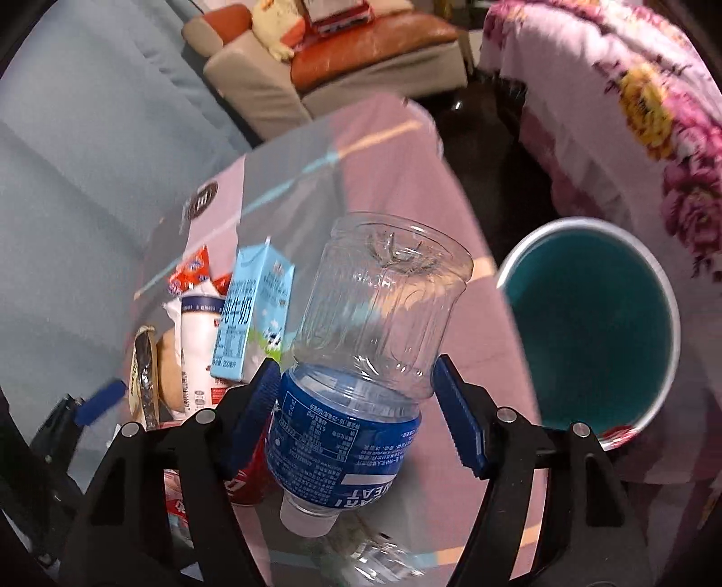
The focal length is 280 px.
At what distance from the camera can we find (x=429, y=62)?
71.7cm

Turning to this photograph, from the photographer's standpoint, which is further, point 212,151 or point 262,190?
point 212,151

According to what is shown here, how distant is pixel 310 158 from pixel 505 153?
2.797ft

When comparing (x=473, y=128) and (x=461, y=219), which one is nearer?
(x=461, y=219)

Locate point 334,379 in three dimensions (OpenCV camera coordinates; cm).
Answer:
(-0.8, 3.0, 9.2)

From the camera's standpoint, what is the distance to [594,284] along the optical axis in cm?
27.1

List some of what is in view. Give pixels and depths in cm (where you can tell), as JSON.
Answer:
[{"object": "teal bin", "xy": [586, 324], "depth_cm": 32.4}, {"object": "table", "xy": [392, 154], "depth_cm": 28.1}, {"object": "armchair", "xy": [361, 53], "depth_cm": 70.3}, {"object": "floral-covered bed", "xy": [631, 89]}, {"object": "clear plastic bottle", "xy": [385, 312]}]

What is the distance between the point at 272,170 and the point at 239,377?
0.30 metres

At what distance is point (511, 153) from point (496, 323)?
3.126 ft

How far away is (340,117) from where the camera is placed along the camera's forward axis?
1.170ft

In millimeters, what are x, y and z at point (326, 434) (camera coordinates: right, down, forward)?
(-10, 48, 85)

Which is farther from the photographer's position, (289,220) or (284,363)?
(289,220)

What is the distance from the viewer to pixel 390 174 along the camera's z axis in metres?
0.27

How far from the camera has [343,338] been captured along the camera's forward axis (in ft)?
0.31

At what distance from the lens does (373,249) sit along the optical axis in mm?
98

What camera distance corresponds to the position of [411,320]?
9.3cm

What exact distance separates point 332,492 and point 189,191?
31.59 inches

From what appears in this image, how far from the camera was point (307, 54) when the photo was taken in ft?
2.74
